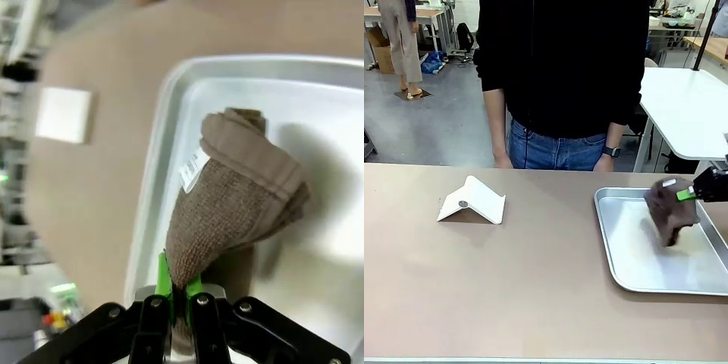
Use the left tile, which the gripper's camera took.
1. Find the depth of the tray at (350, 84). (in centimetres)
19 cm
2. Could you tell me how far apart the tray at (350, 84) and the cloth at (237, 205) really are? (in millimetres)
170 mm
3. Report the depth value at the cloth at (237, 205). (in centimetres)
11 cm
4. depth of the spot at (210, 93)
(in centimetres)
31 cm
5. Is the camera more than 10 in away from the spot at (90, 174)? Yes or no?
Yes
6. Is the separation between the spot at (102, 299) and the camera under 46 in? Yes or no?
Yes
